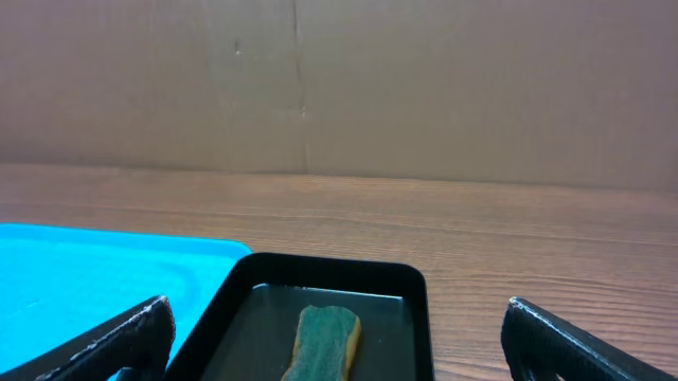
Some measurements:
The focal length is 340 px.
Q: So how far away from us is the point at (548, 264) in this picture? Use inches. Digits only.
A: 15.7
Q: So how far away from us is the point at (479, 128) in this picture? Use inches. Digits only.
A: 22.9
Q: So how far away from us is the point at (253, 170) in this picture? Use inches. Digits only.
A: 27.0
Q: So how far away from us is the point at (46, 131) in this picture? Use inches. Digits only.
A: 28.4
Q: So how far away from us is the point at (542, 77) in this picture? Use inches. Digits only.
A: 20.9
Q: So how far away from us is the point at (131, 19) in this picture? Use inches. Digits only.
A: 22.9
